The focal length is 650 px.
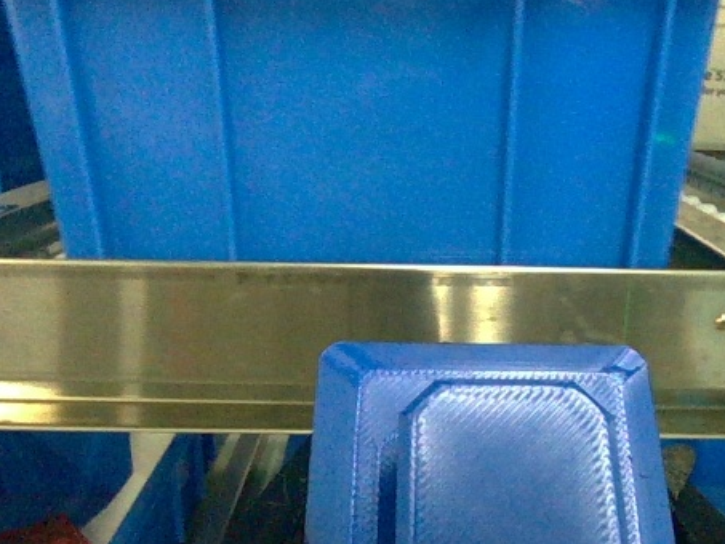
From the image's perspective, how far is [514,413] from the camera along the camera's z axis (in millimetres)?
68

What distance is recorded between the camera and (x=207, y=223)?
32.8 cm

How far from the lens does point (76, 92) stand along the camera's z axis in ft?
1.010

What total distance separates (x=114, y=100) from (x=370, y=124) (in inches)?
4.60

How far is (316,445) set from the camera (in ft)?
0.242

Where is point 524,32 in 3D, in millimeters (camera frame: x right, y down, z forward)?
(71, -105, 288)

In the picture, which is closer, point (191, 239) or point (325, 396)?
point (325, 396)

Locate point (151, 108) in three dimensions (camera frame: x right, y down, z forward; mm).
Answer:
(-96, -75, 313)

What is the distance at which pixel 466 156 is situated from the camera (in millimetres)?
308

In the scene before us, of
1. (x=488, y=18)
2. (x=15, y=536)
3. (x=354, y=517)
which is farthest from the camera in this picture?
(x=15, y=536)

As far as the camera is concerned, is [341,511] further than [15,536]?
No

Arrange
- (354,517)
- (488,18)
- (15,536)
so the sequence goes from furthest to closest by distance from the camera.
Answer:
(15,536) > (488,18) > (354,517)

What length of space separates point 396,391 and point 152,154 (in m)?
0.277

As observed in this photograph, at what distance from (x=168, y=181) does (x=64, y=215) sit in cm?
5.6

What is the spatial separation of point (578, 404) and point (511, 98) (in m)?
0.247

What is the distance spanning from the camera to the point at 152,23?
299 millimetres

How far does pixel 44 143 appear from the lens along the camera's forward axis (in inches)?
12.69

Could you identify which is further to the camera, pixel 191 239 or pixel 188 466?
pixel 188 466

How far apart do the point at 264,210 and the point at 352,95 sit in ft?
0.228

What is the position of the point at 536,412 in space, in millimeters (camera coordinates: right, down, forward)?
(19, 15, 68)

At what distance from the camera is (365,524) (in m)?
0.066

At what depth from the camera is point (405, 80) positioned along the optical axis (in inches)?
11.76

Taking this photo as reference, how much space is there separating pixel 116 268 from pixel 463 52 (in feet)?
0.624
